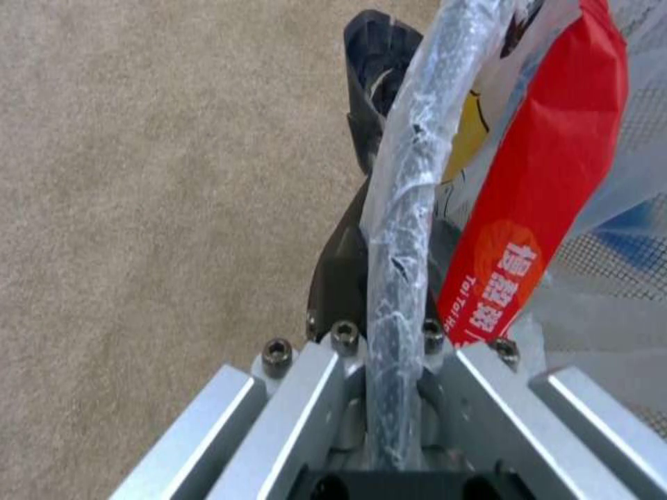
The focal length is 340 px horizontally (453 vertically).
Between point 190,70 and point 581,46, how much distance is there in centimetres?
51.7

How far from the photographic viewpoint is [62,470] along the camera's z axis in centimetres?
33.9

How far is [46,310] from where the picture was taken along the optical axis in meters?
0.379

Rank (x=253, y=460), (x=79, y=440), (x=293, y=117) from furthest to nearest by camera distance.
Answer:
(x=293, y=117), (x=79, y=440), (x=253, y=460)

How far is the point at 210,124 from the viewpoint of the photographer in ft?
1.600

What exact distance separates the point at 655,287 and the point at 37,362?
540mm

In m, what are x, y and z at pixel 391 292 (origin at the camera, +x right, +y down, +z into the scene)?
(0.016, 0.008, 0.090)

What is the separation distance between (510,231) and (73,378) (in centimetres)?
43.6

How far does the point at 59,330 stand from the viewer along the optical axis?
376mm

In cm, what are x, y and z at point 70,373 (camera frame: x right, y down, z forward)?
(-28.8, 10.0, 36.6)

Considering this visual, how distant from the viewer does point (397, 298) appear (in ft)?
0.294

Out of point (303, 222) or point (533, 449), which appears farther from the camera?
point (303, 222)

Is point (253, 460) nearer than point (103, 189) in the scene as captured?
Yes

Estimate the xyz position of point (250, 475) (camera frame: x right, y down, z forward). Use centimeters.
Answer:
(-1.5, 3.0, 6.1)

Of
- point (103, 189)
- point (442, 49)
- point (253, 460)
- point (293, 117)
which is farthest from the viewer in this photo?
point (293, 117)

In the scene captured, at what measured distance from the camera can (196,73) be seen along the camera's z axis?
1.668 ft

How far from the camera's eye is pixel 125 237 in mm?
419

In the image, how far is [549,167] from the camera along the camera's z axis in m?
0.141

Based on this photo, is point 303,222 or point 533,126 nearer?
point 533,126

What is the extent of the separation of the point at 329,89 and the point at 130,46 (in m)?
0.305

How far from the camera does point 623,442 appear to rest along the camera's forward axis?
0.065 meters

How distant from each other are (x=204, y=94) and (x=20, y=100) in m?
0.234

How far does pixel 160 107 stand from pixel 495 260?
481mm
